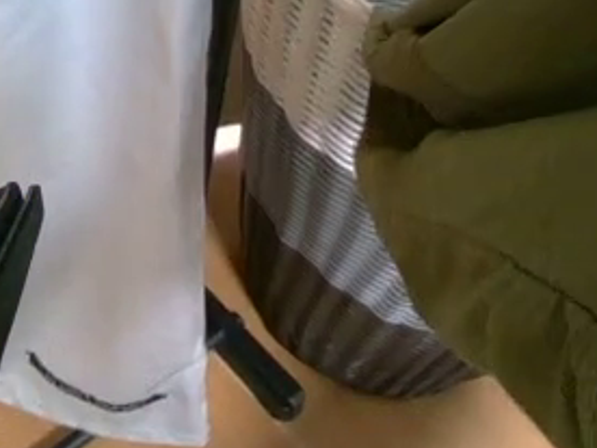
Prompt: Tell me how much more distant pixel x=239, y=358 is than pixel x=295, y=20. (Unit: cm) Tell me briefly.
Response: Pixel x=239, y=358 sits 26.4 centimetres further back.

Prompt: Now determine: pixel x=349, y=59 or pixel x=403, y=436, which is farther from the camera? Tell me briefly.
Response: That's pixel x=403, y=436.

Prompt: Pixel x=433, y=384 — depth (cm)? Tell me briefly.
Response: Roughly 78.7 centimetres.

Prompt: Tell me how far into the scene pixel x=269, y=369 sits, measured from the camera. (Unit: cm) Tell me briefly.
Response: About 77.5 centimetres from the camera.

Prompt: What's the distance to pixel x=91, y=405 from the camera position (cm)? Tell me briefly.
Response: It's roughly 47.0 centimetres from the lens.

